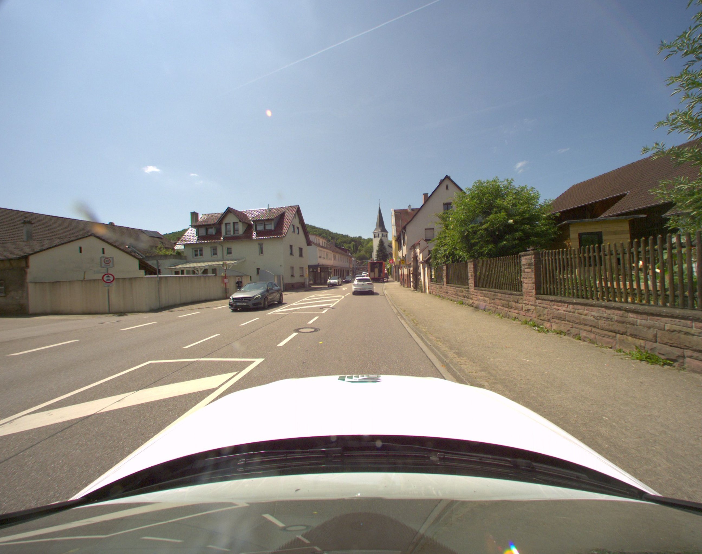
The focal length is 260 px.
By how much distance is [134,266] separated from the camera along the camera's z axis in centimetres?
2333

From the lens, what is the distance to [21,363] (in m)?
5.41

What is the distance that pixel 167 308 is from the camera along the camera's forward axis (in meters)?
16.5

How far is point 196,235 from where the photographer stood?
3565cm

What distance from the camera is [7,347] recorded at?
724 cm

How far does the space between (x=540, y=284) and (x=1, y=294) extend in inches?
1191

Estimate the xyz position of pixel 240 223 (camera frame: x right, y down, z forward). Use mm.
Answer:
(-14977, -6695, 34133)

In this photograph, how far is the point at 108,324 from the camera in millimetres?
10985

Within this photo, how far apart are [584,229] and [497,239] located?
310 centimetres

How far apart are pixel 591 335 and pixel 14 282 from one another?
96.7ft

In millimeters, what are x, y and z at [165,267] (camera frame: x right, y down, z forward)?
(-23779, -1006, 32750)

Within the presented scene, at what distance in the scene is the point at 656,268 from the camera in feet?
12.5

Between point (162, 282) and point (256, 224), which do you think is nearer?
point (162, 282)

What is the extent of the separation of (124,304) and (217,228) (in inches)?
884

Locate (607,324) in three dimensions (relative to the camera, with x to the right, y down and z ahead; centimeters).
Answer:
(426, 81, 445)

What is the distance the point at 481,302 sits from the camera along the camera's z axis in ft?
30.6

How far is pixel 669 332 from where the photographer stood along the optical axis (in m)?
3.53

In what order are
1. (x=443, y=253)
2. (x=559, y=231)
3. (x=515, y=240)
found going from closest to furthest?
(x=515, y=240) < (x=559, y=231) < (x=443, y=253)

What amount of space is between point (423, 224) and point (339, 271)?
37111mm

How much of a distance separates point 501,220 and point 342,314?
7140mm

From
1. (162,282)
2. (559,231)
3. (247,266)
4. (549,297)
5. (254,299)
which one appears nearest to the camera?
(549,297)

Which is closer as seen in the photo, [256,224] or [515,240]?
[515,240]
